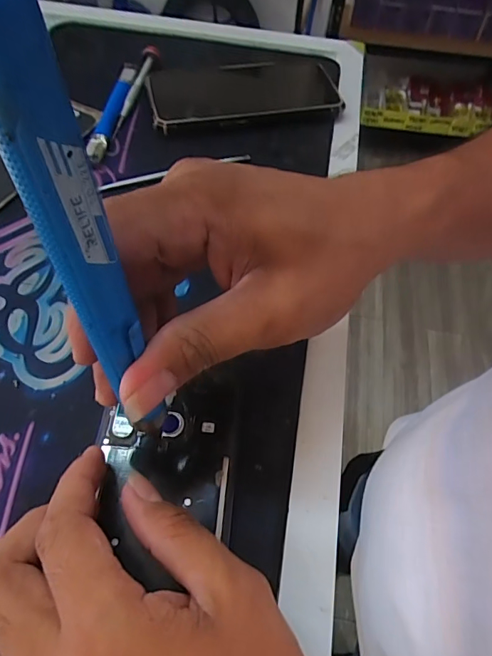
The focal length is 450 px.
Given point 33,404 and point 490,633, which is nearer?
point 490,633

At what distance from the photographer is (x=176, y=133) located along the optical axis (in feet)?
1.225

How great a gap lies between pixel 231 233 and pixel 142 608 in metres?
0.129

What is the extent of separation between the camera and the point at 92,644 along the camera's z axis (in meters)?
0.139

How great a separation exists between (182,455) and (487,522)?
5.78 inches

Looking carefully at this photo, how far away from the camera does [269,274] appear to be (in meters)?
0.166

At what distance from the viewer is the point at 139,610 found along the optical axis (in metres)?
0.147

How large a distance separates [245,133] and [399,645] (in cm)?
37.4

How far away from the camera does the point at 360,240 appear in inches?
6.91

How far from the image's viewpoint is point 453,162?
0.221 metres

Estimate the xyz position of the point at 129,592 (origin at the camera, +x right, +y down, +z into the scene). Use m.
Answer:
(-0.039, 0.089, 0.152)

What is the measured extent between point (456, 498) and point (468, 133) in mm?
2005

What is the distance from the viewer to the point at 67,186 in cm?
10.9

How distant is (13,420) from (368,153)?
76.11 inches

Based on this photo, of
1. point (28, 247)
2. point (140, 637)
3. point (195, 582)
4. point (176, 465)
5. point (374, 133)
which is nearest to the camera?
point (140, 637)

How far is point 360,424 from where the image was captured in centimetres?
135.0

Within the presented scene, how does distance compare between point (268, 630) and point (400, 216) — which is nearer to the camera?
point (268, 630)

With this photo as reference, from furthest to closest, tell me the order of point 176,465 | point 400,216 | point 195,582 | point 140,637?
point 176,465, point 400,216, point 195,582, point 140,637

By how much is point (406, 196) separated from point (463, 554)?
170mm

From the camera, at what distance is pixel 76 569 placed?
15.4 cm

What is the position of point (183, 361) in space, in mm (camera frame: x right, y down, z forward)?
(-23, 12, 167)

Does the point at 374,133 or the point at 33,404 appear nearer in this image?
the point at 33,404

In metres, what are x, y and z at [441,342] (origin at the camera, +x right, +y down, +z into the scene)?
(0.567, 0.043, 1.319)
